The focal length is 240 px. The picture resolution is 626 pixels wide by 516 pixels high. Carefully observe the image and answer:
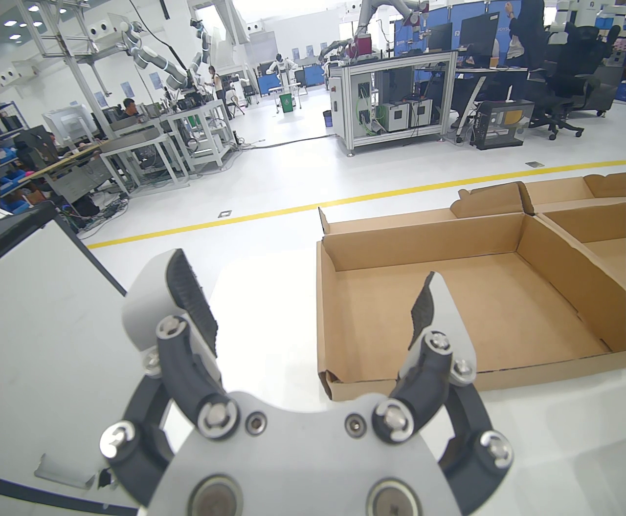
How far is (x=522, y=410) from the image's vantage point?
0.21m

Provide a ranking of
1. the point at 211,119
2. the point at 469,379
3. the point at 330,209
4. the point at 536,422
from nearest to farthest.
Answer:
the point at 469,379 < the point at 536,422 < the point at 330,209 < the point at 211,119

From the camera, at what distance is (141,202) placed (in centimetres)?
312.0

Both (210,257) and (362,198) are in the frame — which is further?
(362,198)

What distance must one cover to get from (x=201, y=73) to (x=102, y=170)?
2.32 m

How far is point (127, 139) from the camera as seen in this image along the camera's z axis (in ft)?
10.18

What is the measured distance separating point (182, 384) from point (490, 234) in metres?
0.44

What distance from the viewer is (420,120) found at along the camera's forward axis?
9.148ft

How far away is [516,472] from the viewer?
0.17 meters

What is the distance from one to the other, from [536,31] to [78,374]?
156.31 inches

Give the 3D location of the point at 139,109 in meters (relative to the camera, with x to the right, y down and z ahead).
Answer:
(-3.040, -2.778, 4.050)

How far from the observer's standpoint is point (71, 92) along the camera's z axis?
3.38 metres

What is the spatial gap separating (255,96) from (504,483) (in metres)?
7.54

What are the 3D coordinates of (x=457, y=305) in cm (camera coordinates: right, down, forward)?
(20.3, 5.9, 30.6)

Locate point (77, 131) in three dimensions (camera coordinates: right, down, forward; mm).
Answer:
(-3278, -1862, 3092)

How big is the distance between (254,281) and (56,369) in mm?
366

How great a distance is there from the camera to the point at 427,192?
2.00 meters

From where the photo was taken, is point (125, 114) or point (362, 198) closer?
point (362, 198)

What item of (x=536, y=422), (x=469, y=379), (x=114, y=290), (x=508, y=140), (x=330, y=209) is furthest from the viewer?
(x=508, y=140)

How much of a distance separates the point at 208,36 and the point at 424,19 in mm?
3058

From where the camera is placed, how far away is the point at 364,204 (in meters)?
2.04

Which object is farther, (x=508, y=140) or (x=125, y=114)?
(x=125, y=114)

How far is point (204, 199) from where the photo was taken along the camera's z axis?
2.80 metres
